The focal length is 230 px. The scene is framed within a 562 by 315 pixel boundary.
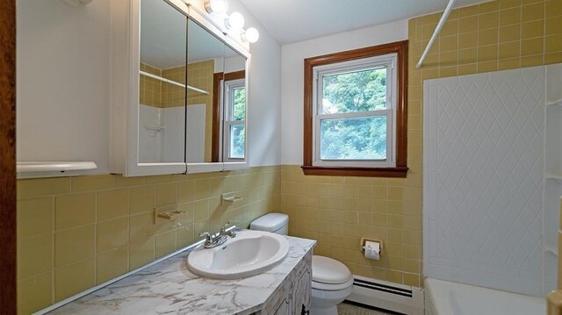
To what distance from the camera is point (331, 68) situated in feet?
7.08

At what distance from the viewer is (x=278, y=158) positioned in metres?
2.25

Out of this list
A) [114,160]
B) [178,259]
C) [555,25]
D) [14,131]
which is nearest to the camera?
[14,131]

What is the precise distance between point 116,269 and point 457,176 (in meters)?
2.16

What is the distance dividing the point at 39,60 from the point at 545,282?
286cm

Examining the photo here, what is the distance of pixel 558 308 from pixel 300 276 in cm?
99

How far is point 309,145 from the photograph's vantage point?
7.18ft

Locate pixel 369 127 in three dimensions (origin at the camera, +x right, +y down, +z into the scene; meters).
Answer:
(0.79, -0.27, 2.04)

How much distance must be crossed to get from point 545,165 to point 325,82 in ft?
5.59

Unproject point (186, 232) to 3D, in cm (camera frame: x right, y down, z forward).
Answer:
(-50, 39, 120)

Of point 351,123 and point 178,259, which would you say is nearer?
point 178,259

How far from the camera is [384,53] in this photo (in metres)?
1.94

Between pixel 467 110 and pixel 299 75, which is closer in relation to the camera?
pixel 467 110

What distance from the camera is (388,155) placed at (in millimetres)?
1954

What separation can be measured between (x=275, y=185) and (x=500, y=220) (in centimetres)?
172

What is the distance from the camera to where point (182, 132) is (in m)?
1.13

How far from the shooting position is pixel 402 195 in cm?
186

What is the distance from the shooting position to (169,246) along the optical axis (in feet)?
3.64

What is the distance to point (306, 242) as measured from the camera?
1.36 meters

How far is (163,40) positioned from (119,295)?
105cm

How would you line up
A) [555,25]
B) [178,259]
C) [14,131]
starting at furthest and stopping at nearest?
1. [555,25]
2. [178,259]
3. [14,131]

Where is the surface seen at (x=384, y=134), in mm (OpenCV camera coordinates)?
(895, -198, 1981)

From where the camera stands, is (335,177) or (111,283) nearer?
(111,283)
